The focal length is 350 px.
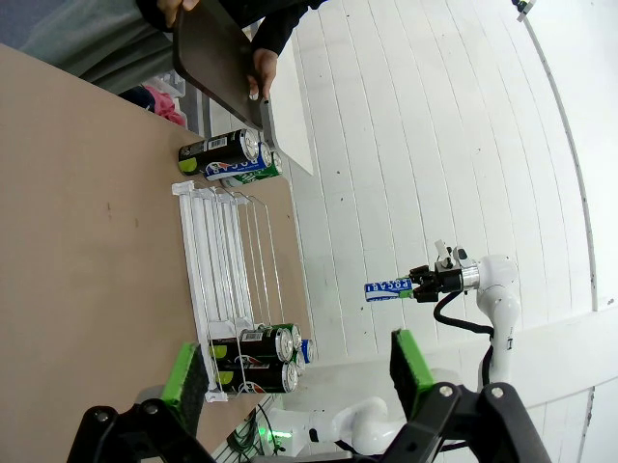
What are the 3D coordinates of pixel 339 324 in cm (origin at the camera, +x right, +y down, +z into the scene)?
(19.7, 56.0, 213.7)

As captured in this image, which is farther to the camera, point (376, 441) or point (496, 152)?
point (496, 152)

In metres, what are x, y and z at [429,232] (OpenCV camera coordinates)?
(0.729, -0.014, 2.021)

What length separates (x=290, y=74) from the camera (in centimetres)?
157.7

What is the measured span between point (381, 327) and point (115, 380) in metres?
1.89

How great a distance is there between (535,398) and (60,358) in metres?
2.42

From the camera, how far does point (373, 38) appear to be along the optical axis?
2.14 m

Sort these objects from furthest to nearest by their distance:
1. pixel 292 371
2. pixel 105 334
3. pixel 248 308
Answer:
pixel 248 308, pixel 292 371, pixel 105 334

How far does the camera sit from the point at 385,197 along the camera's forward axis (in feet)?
6.86

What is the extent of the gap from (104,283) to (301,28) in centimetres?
246.1

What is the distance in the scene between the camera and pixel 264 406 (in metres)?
1.05

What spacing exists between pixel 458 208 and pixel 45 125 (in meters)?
2.07

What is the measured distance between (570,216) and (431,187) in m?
0.97

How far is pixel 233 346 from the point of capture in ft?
1.81

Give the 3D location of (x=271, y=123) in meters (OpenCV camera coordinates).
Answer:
(-0.130, -0.401, 1.215)

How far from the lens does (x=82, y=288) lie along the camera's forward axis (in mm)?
342

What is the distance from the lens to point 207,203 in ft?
2.13

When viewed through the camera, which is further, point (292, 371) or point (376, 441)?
point (376, 441)

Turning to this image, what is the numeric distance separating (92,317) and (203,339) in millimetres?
236

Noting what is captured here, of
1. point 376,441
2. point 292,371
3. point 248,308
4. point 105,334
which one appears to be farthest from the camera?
point 376,441

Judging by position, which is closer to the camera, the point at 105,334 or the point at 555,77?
the point at 105,334

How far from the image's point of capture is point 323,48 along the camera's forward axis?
2220 mm

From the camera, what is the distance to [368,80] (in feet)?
7.04
